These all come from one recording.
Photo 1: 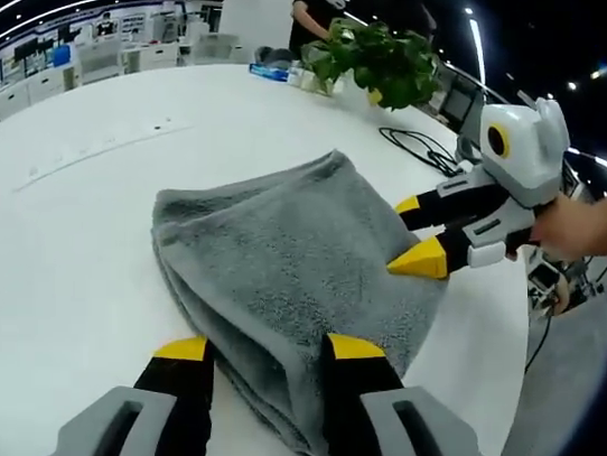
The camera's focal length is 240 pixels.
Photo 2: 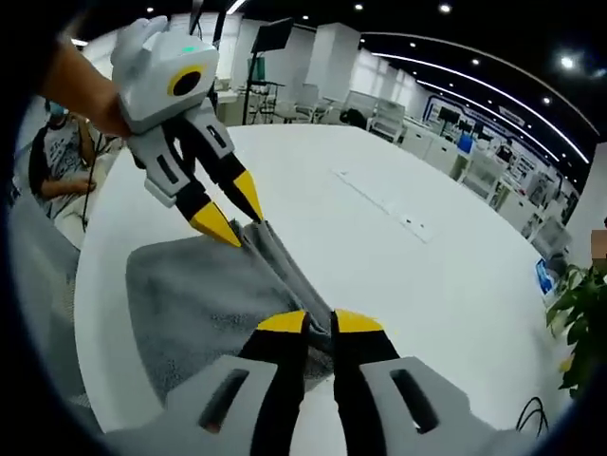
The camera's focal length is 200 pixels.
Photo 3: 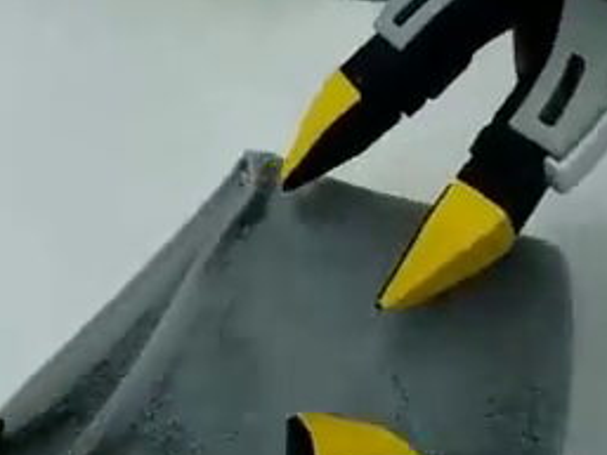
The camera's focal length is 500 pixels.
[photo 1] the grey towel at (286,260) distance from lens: 0.14 metres
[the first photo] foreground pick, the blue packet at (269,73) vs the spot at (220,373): the spot at (220,373)
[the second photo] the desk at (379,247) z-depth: 0.29 metres
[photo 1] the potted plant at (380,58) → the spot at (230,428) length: 0.68 metres
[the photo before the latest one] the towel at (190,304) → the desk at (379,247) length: 0.26 metres
